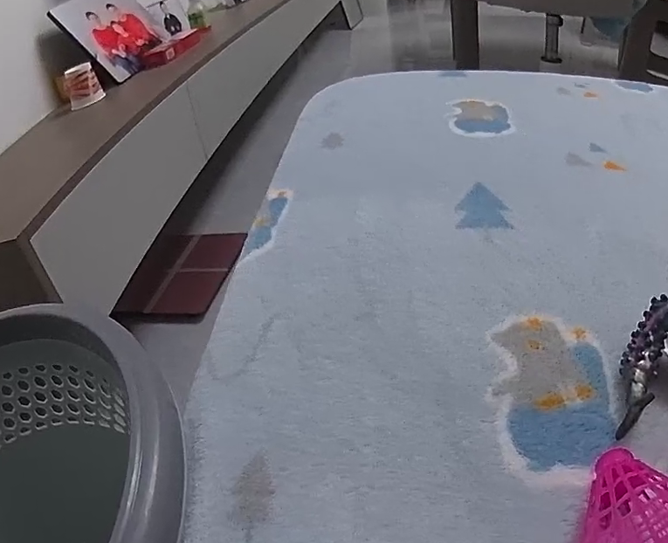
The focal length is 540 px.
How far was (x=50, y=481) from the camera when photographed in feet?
1.087

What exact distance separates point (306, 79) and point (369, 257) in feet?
6.597

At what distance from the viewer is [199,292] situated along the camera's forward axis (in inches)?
40.23

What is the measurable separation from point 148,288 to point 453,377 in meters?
0.947

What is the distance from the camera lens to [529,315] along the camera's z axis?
0.241m

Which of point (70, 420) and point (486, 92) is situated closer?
point (70, 420)

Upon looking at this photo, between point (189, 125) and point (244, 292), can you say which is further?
point (189, 125)

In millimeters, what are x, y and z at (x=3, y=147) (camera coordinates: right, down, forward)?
(-623, -274, 870)

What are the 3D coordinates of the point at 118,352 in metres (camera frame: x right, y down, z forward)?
(-0.100, 0.033, 0.231)

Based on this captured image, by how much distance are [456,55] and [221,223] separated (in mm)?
680

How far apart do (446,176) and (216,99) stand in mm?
905

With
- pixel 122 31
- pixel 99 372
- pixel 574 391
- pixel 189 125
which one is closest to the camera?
pixel 574 391

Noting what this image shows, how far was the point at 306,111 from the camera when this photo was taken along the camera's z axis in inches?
19.42

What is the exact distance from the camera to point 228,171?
1.456 metres

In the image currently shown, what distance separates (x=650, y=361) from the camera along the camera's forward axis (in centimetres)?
19.2

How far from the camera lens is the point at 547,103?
1.513 feet

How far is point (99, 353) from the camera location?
254mm

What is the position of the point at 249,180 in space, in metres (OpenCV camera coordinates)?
(-0.221, -0.246, 1.396)

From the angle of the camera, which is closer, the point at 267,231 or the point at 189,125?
the point at 267,231

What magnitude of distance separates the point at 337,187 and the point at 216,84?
2.928 feet

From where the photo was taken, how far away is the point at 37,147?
812 mm

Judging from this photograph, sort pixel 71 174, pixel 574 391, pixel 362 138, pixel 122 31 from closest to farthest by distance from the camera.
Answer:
1. pixel 574 391
2. pixel 362 138
3. pixel 71 174
4. pixel 122 31

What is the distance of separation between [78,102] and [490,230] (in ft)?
3.082
